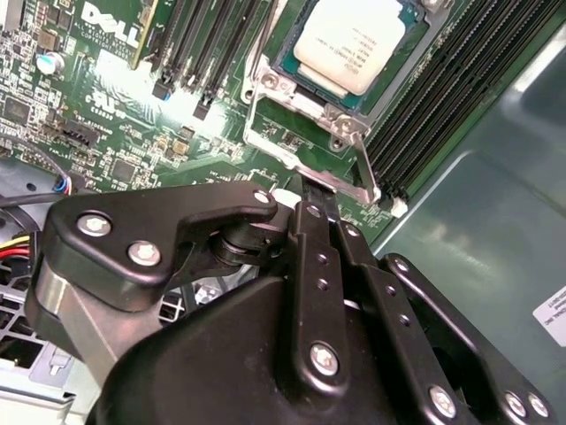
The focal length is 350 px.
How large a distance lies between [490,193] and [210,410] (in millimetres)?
170

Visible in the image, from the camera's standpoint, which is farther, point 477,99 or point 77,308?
point 477,99

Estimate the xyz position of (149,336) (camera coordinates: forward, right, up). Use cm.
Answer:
(6.2, -2.4, -2.3)

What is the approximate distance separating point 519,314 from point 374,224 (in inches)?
4.17

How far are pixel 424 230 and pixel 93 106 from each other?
0.640 ft

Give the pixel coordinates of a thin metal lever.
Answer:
(364, 165)

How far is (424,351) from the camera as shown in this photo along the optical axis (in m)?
0.077

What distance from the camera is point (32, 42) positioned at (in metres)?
0.164

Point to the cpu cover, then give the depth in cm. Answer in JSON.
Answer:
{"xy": [263, 81], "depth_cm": 17.5}

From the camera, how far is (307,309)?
7.3 cm

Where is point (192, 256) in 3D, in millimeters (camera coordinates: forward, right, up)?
(99, -25, -13)

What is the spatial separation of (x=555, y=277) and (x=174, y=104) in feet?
0.611

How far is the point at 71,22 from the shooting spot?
0.526ft

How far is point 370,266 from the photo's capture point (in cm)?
10.2

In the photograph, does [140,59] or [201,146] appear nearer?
[140,59]

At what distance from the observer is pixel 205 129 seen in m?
0.191

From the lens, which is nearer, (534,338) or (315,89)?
(534,338)

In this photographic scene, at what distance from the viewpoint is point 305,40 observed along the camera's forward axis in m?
0.163

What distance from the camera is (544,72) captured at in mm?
178
